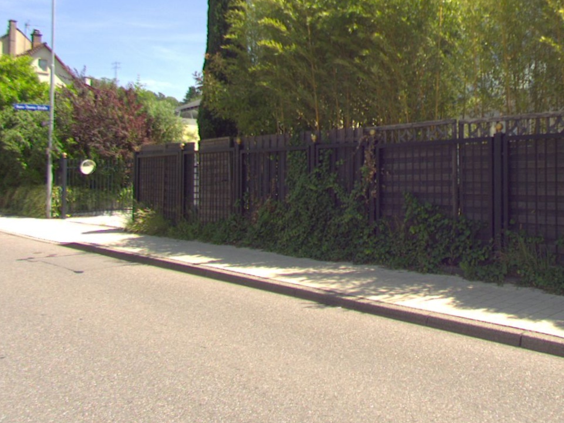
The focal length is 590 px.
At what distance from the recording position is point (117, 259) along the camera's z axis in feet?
35.6

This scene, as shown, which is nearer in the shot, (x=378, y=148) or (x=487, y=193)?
(x=487, y=193)

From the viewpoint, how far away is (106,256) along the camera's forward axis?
1119 centimetres

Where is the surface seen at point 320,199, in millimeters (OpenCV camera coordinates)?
(636, -192, 9472)

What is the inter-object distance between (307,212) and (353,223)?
1015 millimetres

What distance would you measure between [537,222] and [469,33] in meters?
2.97

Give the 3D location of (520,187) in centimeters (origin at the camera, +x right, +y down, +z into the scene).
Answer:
(290, -26, 677)

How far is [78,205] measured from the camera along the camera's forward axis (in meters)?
19.9

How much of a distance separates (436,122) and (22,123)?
685 inches

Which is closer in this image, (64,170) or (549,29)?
(549,29)

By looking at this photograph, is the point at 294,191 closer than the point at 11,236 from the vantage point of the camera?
Yes

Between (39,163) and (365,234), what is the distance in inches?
572

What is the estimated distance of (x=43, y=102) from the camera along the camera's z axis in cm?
2347

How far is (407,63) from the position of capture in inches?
324

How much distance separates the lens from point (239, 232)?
1130 centimetres

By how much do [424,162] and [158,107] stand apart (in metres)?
14.8

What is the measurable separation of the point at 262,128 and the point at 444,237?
4.63 metres

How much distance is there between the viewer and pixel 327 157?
31.0 feet

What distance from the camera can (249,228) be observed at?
11.1 meters

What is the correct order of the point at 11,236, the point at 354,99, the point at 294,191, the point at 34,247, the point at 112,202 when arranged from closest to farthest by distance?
1. the point at 354,99
2. the point at 294,191
3. the point at 34,247
4. the point at 11,236
5. the point at 112,202

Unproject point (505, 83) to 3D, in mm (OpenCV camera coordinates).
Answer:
(3145, -1744, 7779)

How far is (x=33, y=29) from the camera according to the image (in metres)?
43.9

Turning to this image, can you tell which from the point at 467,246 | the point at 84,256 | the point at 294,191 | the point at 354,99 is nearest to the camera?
the point at 467,246
